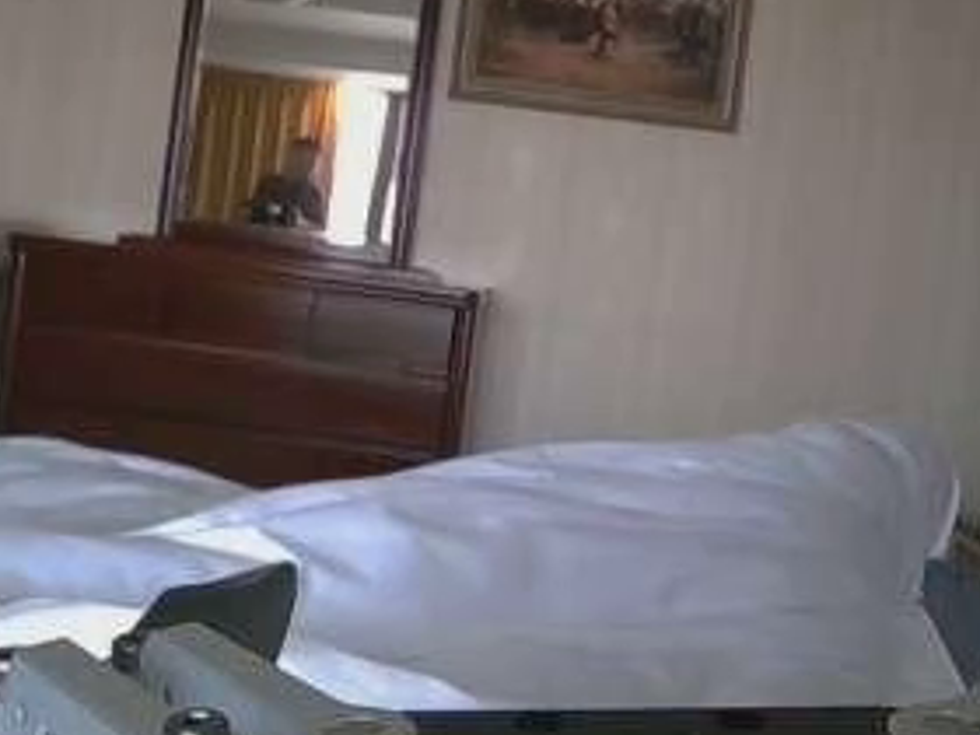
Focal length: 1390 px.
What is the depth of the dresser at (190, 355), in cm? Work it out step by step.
True size ≈ 111.7 cm
Edge pixels: (3, 331), (468, 393)
Apparent size = √((468 - 3)² + (393 - 331)²) = 469 px
Depth = focal length · true size / apparent size = 1390 · 111.7 / 469 = 331.1 cm
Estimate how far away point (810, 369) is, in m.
3.68
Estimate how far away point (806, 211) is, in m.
3.67
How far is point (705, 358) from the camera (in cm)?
368.4
